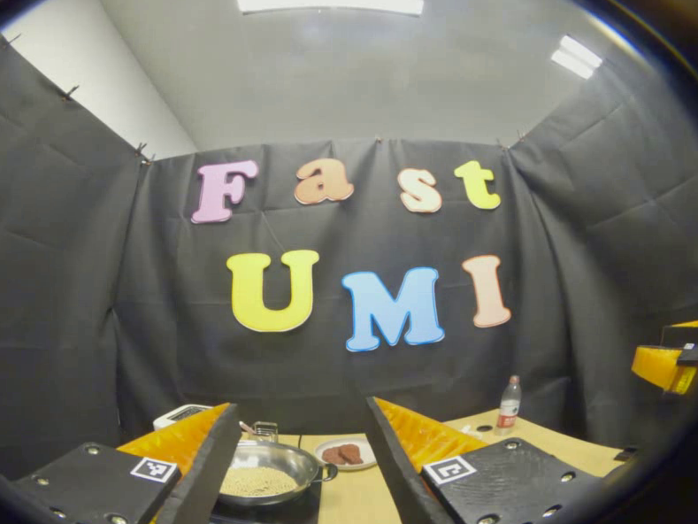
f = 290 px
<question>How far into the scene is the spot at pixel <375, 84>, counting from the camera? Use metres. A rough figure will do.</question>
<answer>2.08 metres</answer>
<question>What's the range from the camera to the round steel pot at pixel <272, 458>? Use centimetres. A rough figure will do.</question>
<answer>52 centimetres</answer>
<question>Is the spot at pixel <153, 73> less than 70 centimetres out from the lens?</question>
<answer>Nope</answer>
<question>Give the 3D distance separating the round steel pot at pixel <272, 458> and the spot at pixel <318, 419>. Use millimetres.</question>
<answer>399 millimetres</answer>
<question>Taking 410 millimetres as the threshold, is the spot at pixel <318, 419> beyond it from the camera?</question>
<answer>Yep</answer>
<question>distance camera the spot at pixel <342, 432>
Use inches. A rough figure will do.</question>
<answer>35 inches</answer>
